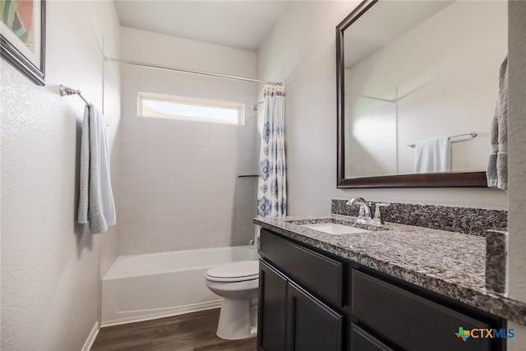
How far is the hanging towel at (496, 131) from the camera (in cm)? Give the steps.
Edges: (504, 59), (502, 190)
Actual span ≈ 33.0 cm
Span in pixels = √((504 - 502)² + (190 - 59)²) = 131 px
Focal length ≈ 250 px
Distance from the camera = focal length × actual span / span in pixels = 250 × 33.0 / 131 = 63.0 cm
